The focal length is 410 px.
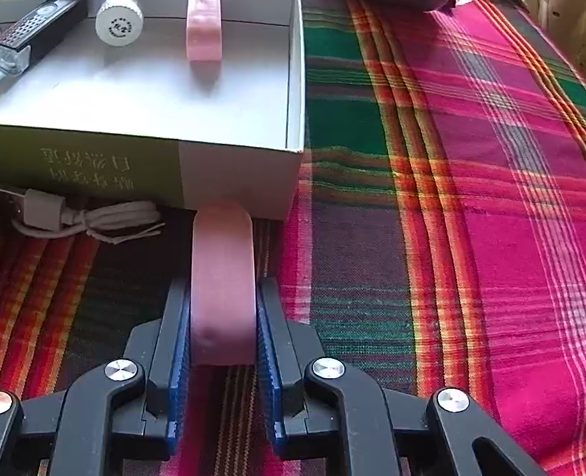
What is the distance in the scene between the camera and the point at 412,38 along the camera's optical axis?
243mm

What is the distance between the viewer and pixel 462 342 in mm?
133

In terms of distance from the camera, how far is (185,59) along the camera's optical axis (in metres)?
0.19

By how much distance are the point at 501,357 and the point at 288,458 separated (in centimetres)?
9.6

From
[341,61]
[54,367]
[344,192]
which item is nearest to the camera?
[54,367]

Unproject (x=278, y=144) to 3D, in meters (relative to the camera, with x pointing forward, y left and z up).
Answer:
(0.167, 0.006, 0.038)

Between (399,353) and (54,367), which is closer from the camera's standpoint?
(54,367)

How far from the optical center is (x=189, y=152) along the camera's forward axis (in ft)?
0.38

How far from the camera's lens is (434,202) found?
166mm

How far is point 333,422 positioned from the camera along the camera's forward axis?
0.08 metres

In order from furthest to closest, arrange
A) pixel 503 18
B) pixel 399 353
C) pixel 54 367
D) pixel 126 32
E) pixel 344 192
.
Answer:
1. pixel 503 18
2. pixel 126 32
3. pixel 344 192
4. pixel 399 353
5. pixel 54 367

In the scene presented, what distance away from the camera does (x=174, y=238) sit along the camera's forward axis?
139 mm

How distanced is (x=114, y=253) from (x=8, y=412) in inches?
3.13

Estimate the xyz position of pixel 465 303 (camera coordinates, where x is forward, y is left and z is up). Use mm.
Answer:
(141, -64, -25)

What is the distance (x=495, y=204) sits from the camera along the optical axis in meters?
0.17

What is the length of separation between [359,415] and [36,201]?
118 millimetres

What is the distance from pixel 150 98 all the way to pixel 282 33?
0.09m

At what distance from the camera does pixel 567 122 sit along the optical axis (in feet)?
0.73

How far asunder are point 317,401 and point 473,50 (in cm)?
26.7

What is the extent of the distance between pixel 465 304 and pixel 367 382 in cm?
7.7

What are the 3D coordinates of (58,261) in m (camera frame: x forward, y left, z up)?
(0.126, 0.081, -0.010)

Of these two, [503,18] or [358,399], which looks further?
[503,18]
